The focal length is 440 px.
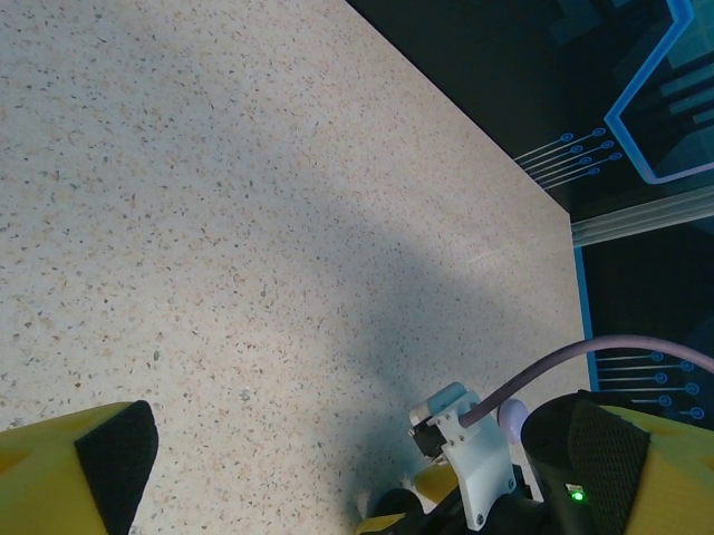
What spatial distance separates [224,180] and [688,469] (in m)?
0.30

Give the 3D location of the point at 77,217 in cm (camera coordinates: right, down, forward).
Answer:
(-15.5, -2.7, 23.9)

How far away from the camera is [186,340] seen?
0.27 m

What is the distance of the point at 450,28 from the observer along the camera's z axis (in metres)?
0.50

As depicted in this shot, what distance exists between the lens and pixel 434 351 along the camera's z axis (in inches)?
17.40

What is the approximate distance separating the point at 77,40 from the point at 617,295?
87.6cm

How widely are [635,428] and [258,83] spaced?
1.170 ft

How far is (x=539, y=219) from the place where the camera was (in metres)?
0.73

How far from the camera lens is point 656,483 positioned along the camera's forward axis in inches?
2.71

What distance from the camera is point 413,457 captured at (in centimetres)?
38.5

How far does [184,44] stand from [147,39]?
0.03 m

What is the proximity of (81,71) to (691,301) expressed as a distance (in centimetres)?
87.7

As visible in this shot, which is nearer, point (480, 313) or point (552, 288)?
point (480, 313)

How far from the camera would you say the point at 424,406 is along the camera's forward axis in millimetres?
281

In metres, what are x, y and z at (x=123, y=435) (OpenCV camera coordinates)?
(-0.046, 0.034, 0.086)

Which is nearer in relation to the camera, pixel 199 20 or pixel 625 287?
pixel 199 20

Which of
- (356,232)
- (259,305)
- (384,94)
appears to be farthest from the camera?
(384,94)

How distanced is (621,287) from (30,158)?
888 mm

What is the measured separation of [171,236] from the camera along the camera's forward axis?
27.5 centimetres

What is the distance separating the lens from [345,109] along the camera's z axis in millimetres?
426

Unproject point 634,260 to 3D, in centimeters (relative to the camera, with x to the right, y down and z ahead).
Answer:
(51.8, -1.2, 80.4)

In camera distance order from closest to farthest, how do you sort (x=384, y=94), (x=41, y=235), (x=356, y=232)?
(x=41, y=235) < (x=356, y=232) < (x=384, y=94)

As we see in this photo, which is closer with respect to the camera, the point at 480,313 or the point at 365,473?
the point at 365,473
